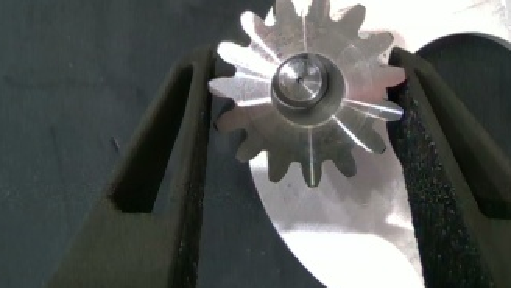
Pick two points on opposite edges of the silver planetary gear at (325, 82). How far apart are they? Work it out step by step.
True size ≈ 3.5 cm
Endpoints: (231, 108), (388, 66)
Size in the image = √((388 − 231)² + (108 − 66)²) = 163 px
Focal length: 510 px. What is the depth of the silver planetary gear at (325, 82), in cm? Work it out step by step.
Distance = focal length × true size ÷ size in the image = 510 × 3.5 ÷ 163 = 11.0 cm
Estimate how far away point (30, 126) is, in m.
0.168
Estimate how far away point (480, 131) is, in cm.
9.4
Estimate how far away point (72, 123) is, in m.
0.167
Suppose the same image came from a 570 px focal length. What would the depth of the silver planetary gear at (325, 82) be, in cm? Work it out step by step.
Distance = focal length × true size ÷ size in the image = 570 × 3.5 ÷ 163 = 12.2 cm
